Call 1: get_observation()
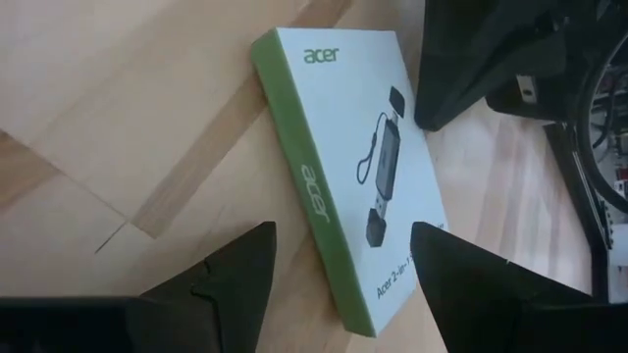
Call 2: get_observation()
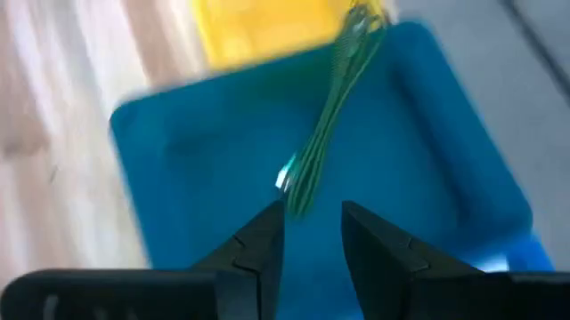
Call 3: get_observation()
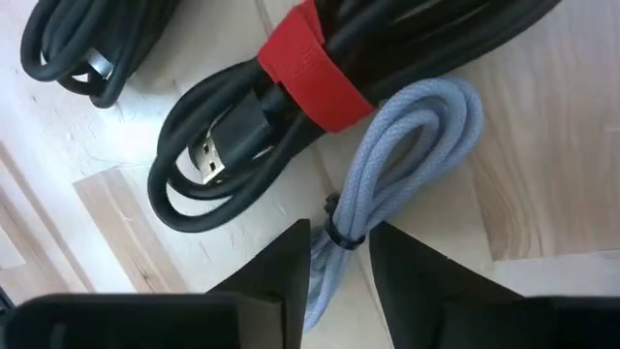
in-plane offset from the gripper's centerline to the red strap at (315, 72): 10mm left; 52mm up
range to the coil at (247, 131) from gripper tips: 46mm
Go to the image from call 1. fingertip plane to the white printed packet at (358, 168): 13mm
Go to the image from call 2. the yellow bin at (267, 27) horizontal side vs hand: left
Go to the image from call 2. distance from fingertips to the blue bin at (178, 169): 174mm
